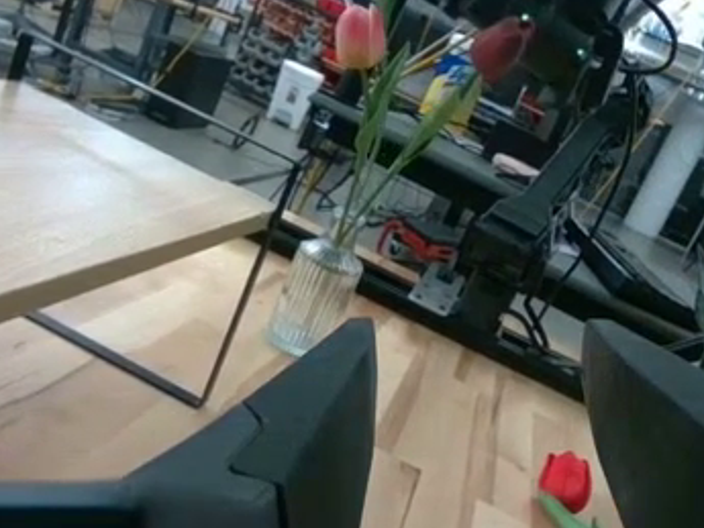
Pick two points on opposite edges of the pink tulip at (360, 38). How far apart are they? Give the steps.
True size ≈ 5.4 cm
Edge pixels: (360, 7), (360, 70)
Apparent size = 70 - 7 = 63 px
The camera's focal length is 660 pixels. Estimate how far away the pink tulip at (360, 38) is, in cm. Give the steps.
Distance from the camera = focal length * true size / apparent size = 660 * 5.4 / 63 = 56.6 cm
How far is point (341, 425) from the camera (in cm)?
7.8
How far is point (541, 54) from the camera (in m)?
0.561
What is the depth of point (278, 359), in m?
0.540
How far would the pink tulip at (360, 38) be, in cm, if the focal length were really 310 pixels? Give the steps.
Distance from the camera = focal length * true size / apparent size = 310 * 5.4 / 63 = 26.6 cm
